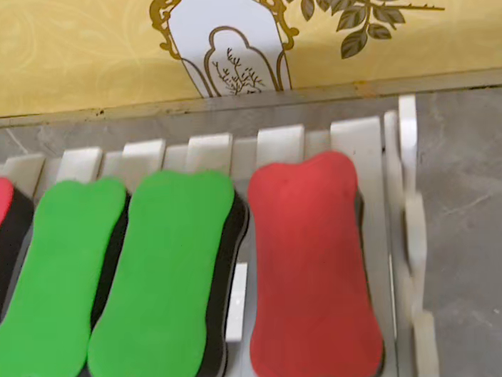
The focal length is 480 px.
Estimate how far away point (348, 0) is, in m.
0.490
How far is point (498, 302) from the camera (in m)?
0.414
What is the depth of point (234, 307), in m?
0.166
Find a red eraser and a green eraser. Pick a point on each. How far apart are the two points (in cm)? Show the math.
Red eraser: at (316, 333), depth: about 14.3 cm
Green eraser: at (41, 342), depth: about 15.4 cm
Gap in the image plane: about 8.8 cm
Depth gap = 15.4 - 14.3 = 1.1 cm
Distance = sqrt(gap in the image plane^2 + depth gap^2) = sqrt(8.8^2 + 1.1^2) = 8.9 cm
